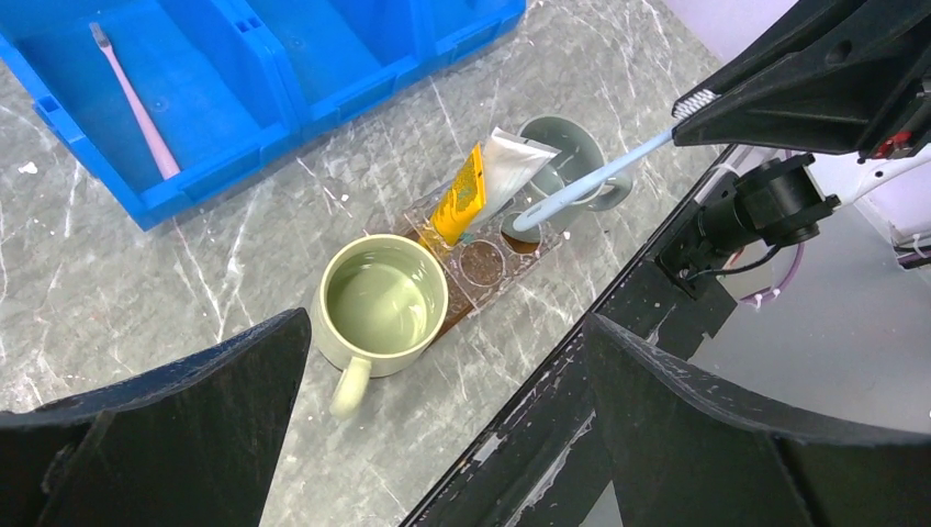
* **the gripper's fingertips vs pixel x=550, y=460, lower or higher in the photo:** higher
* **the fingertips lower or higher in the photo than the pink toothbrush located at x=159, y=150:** lower
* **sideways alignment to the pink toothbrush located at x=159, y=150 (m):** 0.27 to the left
